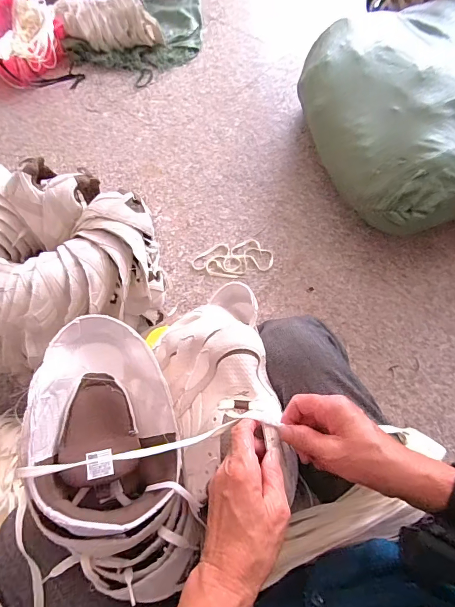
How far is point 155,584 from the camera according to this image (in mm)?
346

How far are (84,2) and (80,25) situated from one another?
0.101m

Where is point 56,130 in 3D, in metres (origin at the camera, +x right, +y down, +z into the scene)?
(-0.601, -0.610, 1.252)

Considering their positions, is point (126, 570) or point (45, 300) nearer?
point (126, 570)

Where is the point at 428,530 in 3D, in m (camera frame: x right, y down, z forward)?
(0.163, 0.184, 0.288)

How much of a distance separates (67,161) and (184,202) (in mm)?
442

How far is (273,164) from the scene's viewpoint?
114.3 centimetres

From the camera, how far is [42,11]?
4.425ft

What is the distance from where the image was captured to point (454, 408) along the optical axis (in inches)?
31.93

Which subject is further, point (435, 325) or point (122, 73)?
point (122, 73)

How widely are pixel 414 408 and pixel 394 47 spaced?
89.3cm

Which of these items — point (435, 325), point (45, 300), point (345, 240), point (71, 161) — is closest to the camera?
point (45, 300)

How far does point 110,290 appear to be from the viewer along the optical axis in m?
0.664

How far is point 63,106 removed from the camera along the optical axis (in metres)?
1.302

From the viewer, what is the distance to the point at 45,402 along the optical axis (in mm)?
356

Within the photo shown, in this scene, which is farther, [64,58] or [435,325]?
[64,58]

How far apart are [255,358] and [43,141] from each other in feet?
4.061

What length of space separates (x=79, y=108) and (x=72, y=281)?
39.27 inches

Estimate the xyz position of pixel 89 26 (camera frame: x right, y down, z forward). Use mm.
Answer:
(-512, -1023, 1313)

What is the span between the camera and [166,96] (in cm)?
129.6

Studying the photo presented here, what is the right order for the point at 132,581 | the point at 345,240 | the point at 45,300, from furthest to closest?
1. the point at 345,240
2. the point at 45,300
3. the point at 132,581

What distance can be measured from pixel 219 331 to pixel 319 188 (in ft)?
2.754

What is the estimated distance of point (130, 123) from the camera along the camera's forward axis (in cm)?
125.4
